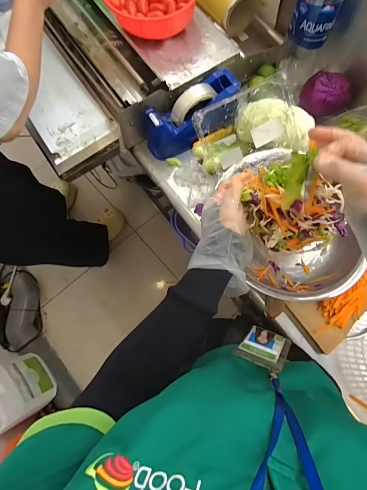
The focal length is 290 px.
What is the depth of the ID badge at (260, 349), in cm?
42.3
